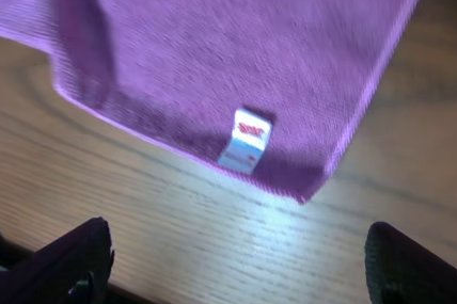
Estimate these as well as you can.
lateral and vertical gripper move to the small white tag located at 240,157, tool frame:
Right 0.2 cm, down 3.6 cm.
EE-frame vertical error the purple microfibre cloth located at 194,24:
Up 3.9 cm.
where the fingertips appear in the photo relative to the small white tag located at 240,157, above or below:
Below.
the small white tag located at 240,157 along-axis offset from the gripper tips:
10.8 cm.
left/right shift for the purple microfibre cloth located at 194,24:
Left 2.5 cm.
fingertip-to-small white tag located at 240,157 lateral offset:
Right 0.2 cm.
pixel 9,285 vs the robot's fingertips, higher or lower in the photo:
Lower.
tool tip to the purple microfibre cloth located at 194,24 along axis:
13.3 cm.
